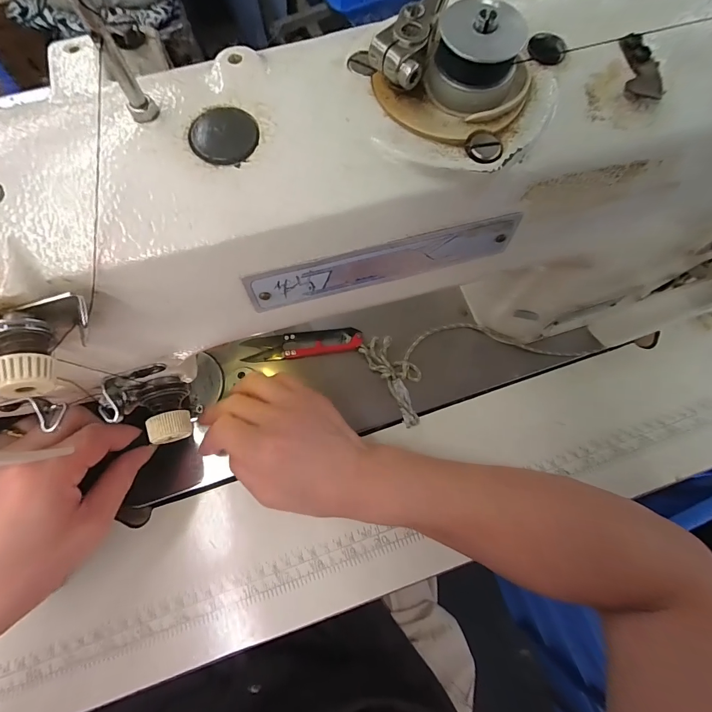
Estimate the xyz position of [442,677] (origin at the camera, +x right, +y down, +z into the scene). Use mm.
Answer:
(93, 345, 403)

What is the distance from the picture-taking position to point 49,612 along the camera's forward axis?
27.3cm

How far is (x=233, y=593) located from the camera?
0.915 ft

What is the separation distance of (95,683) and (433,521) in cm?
26.4

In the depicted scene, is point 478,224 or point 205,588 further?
point 205,588

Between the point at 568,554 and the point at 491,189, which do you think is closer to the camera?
the point at 491,189

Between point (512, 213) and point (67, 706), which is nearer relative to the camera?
point (512, 213)

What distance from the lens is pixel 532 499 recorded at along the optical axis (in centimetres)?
26.7

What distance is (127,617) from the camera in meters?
0.274

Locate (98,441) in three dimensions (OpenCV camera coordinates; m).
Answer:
(-0.158, 0.052, 0.231)

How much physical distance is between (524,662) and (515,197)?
1.172 meters

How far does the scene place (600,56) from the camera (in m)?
0.130

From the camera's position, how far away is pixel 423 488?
260 millimetres

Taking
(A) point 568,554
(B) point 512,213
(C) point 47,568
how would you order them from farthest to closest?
(A) point 568,554, (C) point 47,568, (B) point 512,213

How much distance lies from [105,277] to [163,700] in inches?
17.71

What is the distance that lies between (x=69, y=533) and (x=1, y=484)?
44mm

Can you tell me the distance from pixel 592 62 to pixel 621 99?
1.6cm

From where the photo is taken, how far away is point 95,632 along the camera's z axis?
27.1 centimetres

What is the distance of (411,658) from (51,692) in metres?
0.309

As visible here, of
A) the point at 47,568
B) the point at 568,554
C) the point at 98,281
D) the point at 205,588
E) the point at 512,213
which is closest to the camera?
the point at 98,281

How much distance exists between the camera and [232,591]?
0.916ft

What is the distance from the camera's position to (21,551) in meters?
0.188

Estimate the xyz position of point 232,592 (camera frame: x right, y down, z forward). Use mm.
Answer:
(-91, 175, 279)
